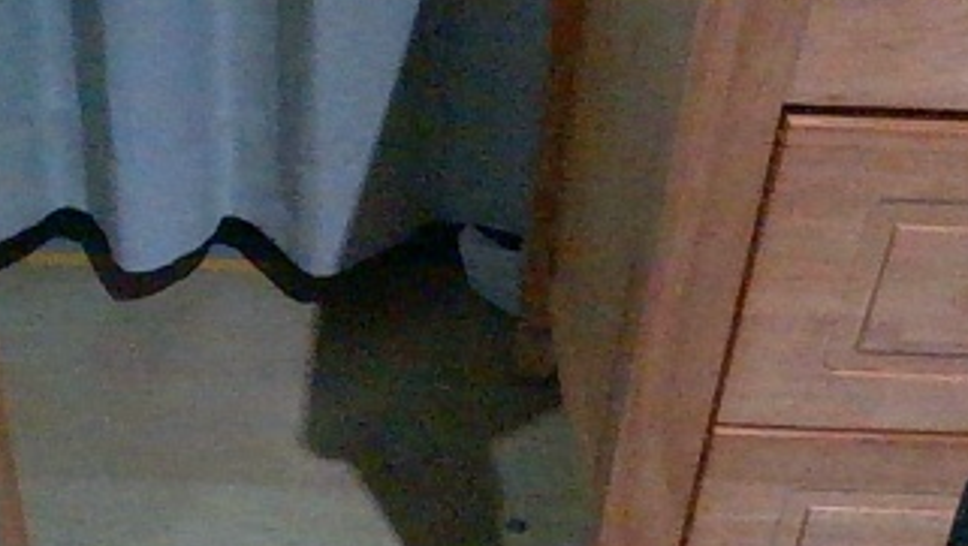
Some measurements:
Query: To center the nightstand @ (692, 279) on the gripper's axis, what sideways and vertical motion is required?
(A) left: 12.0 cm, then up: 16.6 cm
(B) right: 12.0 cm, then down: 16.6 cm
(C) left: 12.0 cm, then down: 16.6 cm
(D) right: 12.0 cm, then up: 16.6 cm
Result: (B)
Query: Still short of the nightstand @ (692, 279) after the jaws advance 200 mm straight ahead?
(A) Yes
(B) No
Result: (A)
